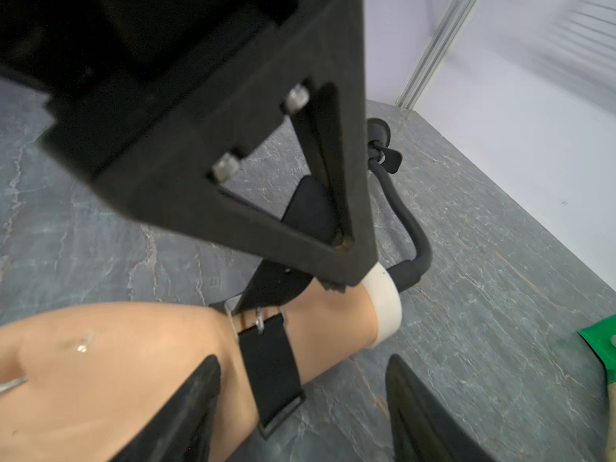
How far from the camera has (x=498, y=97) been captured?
0.51 meters

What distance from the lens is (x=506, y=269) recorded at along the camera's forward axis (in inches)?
12.47

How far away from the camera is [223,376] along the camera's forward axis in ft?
0.33

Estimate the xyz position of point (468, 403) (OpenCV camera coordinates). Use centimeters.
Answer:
(11.1, 11.1, 18.5)

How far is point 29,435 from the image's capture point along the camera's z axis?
0.287 feet

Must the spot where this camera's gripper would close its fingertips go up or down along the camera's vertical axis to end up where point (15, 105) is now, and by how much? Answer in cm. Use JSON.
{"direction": "up", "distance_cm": 15.2}

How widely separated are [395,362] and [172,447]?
2.72 inches

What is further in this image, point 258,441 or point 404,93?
point 404,93

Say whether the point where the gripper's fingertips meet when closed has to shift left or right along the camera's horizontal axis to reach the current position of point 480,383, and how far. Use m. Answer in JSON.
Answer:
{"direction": "right", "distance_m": 0.131}

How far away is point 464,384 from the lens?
7.63 inches

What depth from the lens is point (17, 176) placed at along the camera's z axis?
0.18 m

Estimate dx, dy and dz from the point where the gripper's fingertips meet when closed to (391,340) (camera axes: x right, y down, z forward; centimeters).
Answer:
(6.4, 2.7, 10.0)

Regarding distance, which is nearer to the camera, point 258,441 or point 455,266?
point 258,441

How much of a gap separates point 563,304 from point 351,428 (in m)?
0.31

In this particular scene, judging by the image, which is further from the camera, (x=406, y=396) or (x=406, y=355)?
(x=406, y=355)

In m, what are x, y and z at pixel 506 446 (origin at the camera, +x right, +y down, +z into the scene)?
(0.128, 0.130, 0.175)

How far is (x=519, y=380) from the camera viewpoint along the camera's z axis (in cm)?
21.4

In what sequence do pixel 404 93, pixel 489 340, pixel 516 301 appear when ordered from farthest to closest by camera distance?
pixel 404 93
pixel 516 301
pixel 489 340

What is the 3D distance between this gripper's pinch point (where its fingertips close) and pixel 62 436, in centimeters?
8.5

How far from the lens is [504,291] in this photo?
0.937 ft

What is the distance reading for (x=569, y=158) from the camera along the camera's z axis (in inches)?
16.69

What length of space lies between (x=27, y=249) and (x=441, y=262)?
33.7 centimetres

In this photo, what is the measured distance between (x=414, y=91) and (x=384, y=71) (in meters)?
0.11

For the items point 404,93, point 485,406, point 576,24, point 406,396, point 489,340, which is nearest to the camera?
point 406,396

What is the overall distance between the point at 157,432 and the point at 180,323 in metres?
0.05

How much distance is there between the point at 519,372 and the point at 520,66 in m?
0.52

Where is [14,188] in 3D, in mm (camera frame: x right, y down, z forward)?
(-202, -28, 170)
